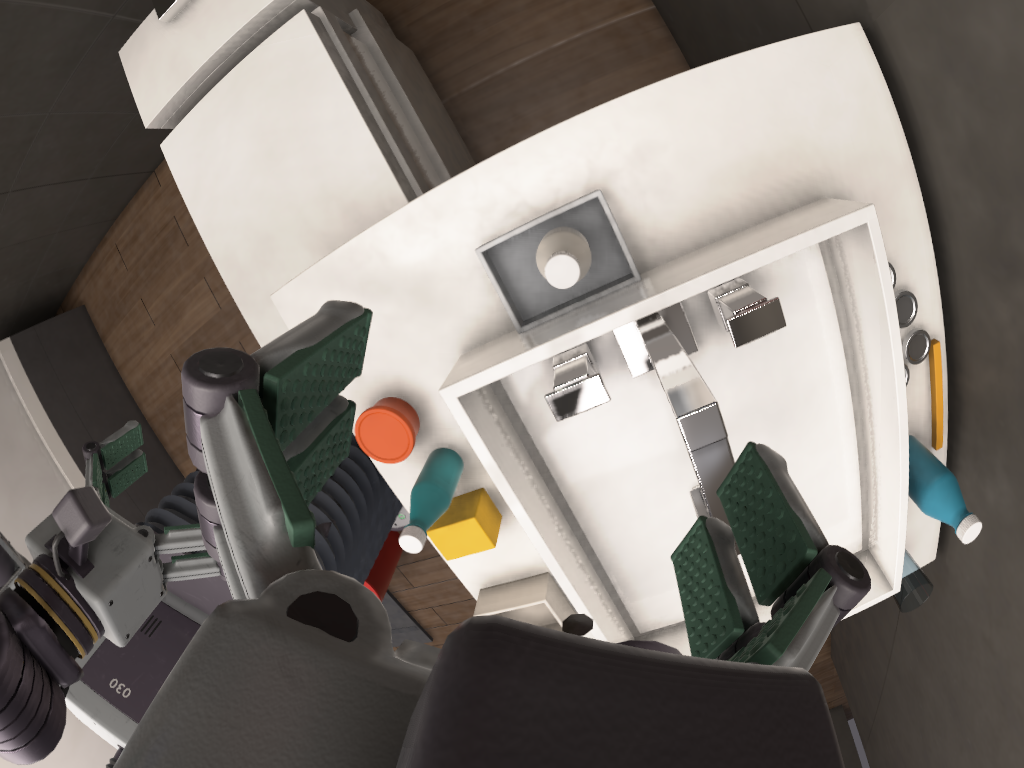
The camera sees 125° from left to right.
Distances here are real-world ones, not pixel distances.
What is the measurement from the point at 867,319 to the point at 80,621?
0.706 m

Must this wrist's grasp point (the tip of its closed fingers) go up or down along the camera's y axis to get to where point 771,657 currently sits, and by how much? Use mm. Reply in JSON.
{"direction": "down", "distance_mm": 24}

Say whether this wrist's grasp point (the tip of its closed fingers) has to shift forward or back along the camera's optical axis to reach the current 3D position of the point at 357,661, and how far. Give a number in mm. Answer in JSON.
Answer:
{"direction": "back", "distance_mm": 95}

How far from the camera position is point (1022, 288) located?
0.277 m

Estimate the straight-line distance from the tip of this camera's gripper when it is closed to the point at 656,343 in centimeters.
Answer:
31.0

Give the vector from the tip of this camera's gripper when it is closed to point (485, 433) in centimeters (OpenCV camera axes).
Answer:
(-3.5, 3.1, 34.3)

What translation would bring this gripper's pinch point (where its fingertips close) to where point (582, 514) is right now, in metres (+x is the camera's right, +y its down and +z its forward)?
(0.085, 0.153, 0.466)

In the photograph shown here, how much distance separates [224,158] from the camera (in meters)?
0.601

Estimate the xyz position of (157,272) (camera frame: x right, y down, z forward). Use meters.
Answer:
(-1.300, -0.409, 1.349)

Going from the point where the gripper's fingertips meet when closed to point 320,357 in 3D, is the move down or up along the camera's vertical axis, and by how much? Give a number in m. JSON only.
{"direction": "up", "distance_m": 0.025}

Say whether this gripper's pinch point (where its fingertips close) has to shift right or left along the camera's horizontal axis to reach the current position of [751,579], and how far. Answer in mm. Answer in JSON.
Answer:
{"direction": "right", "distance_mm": 52}

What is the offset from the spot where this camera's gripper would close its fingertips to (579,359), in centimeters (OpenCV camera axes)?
(5.9, -4.4, 33.0)

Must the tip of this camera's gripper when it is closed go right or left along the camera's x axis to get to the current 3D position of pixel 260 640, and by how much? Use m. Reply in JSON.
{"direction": "left", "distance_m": 0.033}

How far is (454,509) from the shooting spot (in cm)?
59.0

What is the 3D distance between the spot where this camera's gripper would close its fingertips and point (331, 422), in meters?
0.060

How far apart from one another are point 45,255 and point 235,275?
130.4 centimetres

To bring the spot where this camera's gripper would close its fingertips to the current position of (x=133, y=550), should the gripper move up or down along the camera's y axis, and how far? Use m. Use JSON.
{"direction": "down", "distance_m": 0.081}

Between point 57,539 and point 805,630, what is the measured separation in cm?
29.8

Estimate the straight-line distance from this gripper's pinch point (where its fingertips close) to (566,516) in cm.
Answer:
51.0

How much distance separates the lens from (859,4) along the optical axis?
310mm
